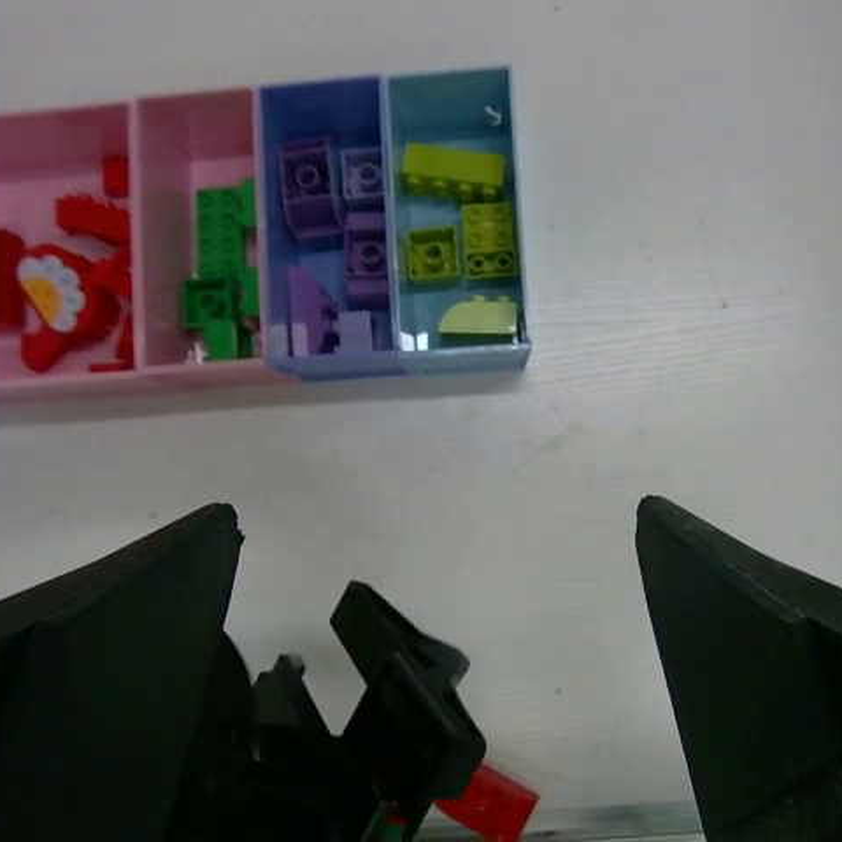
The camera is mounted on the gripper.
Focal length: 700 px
### Give an estimate of the overall length of the purple-blue bin near <309, 193>.
Probably 0.06 m.

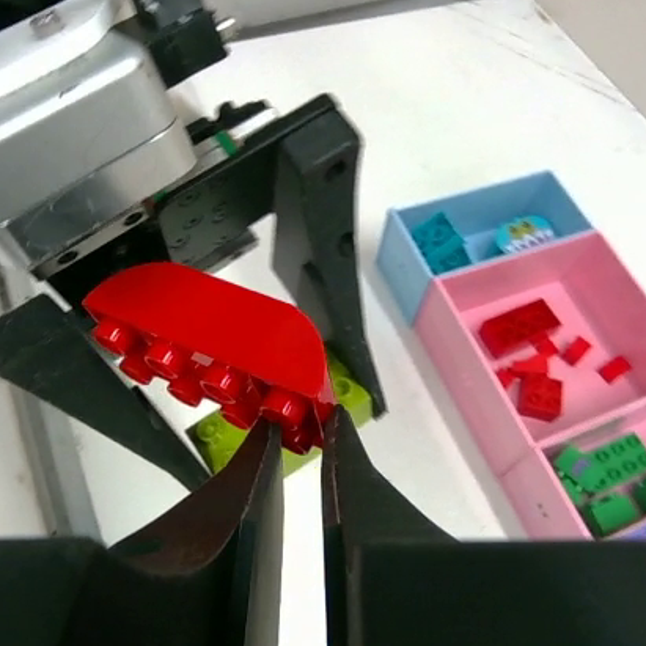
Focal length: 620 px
### Give an estimate of the overall length of the curved shiny red plastic brick.
Probably 0.06 m.

